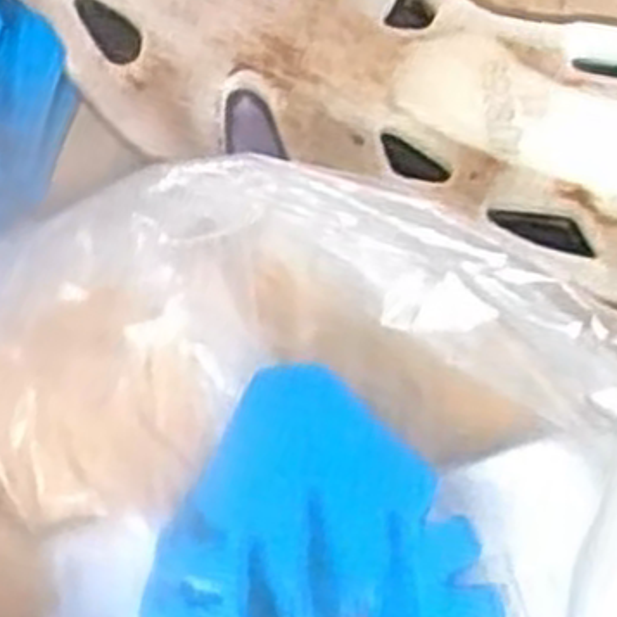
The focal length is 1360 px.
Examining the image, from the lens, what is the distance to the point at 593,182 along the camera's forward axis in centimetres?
44.4

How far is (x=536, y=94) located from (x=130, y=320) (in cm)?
15.6

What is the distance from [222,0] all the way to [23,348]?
0.475 feet

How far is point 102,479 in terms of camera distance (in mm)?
415

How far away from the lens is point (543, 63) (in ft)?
1.520

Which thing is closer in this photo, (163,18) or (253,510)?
(253,510)

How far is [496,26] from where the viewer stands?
1.540 feet

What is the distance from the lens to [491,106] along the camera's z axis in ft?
1.480

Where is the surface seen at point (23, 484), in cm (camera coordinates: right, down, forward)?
(-8.5, 5.2, 40.9)

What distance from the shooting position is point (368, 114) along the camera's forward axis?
44.8 cm

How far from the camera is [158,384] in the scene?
0.426 metres

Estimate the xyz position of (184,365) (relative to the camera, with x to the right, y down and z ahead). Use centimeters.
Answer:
(-3.9, 1.8, 42.9)

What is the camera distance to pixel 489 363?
386 millimetres

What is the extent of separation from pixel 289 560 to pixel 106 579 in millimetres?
70

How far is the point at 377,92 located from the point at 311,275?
74 millimetres

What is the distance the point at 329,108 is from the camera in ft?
1.471

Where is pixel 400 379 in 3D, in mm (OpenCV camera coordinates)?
(28, 22, 431)

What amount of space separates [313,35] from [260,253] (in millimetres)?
91

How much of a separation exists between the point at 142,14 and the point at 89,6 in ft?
0.064
